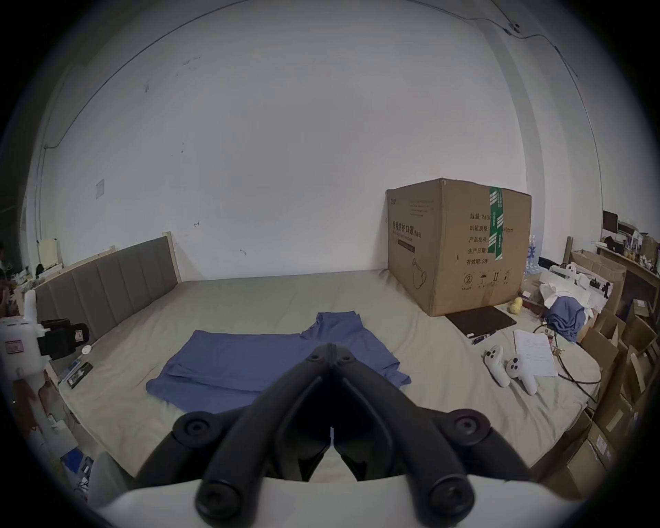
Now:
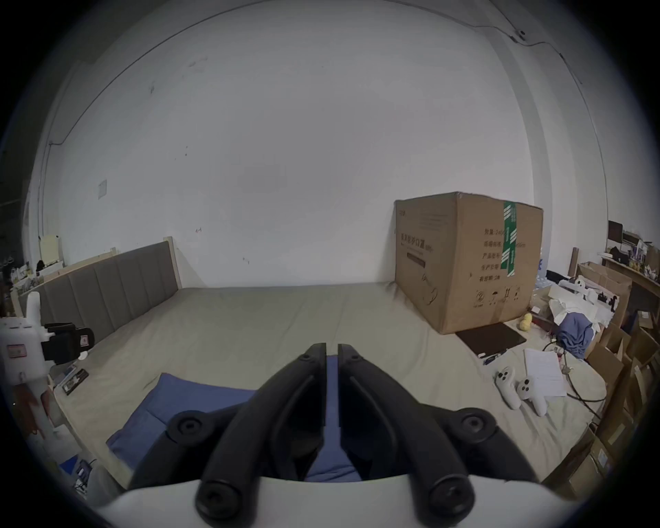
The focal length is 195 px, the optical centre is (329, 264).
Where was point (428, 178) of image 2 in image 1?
[418, 167]
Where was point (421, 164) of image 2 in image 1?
[412, 154]
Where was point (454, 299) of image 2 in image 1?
[442, 282]
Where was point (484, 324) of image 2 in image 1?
[474, 307]
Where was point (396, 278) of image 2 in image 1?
[389, 265]
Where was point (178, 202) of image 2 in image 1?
[176, 198]
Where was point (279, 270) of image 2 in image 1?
[275, 260]
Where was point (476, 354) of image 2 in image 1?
[465, 334]
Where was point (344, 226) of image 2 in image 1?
[337, 215]
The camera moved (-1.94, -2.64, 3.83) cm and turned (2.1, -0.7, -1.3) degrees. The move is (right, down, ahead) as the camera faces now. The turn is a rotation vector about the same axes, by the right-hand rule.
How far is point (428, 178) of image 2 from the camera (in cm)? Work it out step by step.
Same point in image 1: (418, 167)
Lens distortion: too large to triangulate
Estimated depth ≈ 101.1 cm
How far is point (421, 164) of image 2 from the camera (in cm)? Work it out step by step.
Same point in image 1: (412, 154)
Lens distortion: too large to triangulate
Estimated depth ≈ 99.0 cm
